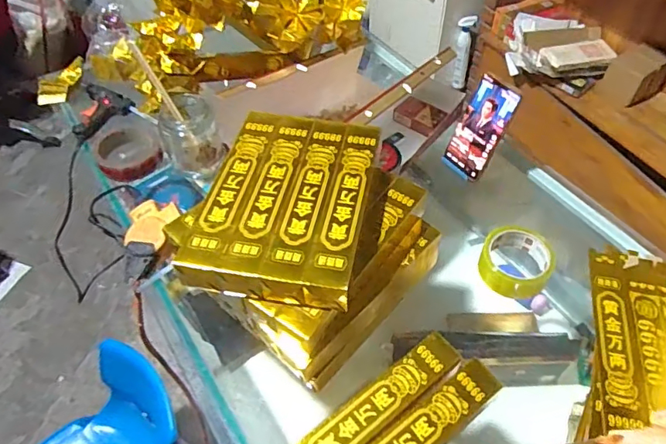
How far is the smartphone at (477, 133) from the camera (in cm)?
76.7
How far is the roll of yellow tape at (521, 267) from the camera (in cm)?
67.9
